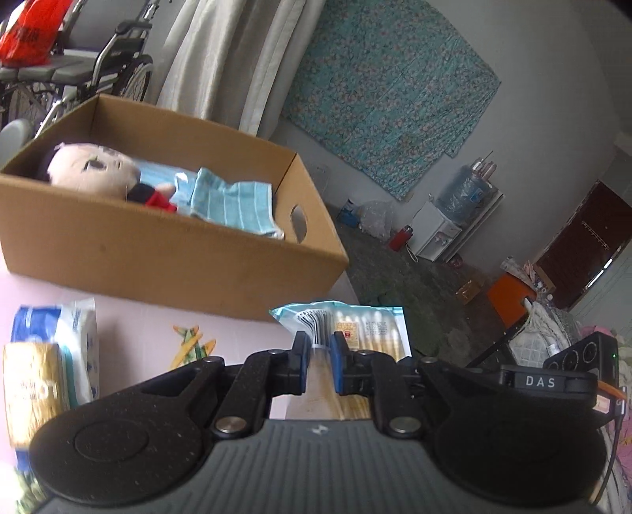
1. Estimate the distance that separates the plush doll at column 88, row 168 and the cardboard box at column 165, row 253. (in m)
About 0.127 meters
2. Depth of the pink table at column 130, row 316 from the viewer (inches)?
About 10.1 inches
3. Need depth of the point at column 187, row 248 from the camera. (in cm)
About 24.6 centimeters
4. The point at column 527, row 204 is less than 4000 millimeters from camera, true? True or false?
True
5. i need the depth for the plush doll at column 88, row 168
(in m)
About 0.213 meters
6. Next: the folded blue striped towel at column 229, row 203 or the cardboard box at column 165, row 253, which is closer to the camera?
The cardboard box
